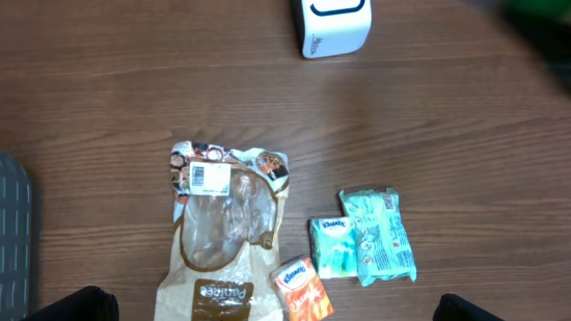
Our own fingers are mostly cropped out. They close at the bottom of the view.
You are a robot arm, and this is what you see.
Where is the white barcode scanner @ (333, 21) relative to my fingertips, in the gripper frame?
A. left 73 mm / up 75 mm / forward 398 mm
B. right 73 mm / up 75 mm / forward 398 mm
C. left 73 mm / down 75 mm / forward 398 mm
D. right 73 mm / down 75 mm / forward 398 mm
B
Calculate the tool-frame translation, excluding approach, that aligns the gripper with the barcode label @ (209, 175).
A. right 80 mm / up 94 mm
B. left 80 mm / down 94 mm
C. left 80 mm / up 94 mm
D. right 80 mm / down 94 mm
B
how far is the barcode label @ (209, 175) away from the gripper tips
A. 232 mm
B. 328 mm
B
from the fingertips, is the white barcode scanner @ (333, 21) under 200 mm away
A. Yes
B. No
B
